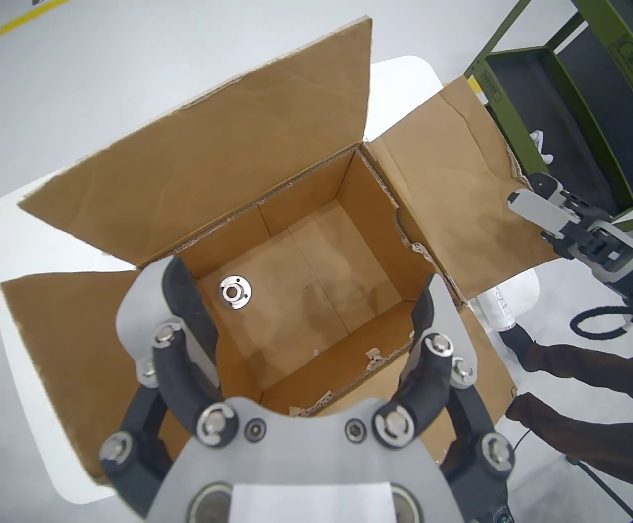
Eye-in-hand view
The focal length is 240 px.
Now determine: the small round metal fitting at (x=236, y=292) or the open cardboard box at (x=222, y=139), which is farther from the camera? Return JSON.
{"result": "small round metal fitting"}

